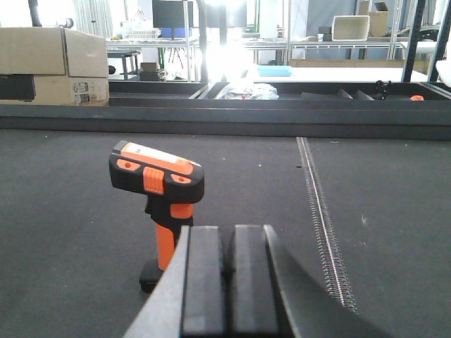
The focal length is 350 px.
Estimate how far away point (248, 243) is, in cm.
10.9
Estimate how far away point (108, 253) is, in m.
0.513
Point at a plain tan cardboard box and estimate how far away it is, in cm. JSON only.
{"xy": [66, 60], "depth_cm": 102.9}
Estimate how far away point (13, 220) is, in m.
0.607
